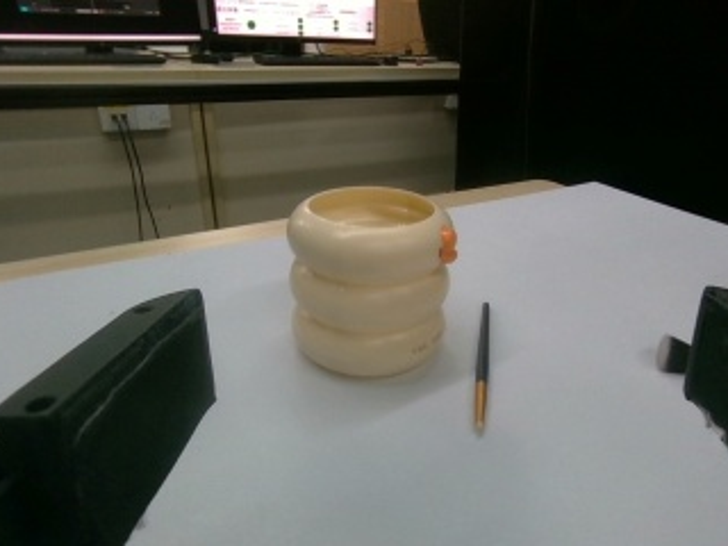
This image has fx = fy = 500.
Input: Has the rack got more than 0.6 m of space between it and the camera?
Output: I don't see the rack anywhere in the frame.
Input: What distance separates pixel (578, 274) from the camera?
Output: Pixel (578, 274) sits about 0.447 m away.
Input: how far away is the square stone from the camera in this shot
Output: I'd need a view that shows the square stone, and this one doesn't.
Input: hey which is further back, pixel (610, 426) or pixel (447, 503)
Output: Farther: pixel (610, 426)
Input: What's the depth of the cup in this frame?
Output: 0.276 m or so.
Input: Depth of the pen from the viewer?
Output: Its depth is about 0.318 m.
